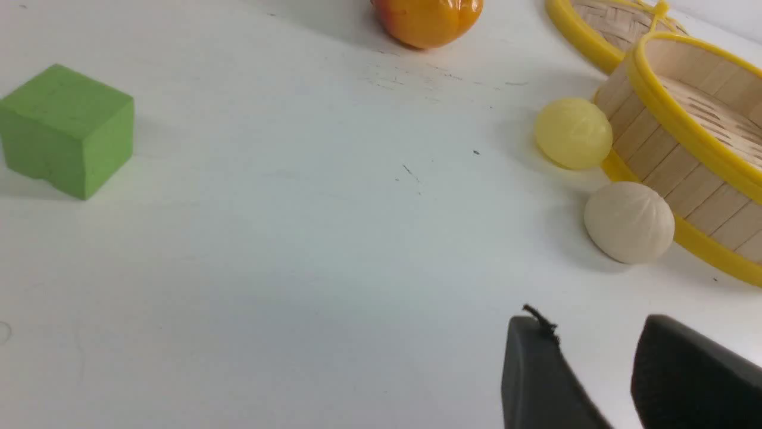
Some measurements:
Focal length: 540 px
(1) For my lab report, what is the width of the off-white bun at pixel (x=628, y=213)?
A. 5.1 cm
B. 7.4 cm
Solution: A.
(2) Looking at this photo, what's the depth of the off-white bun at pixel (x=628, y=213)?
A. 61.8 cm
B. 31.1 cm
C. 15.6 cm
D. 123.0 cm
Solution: B.
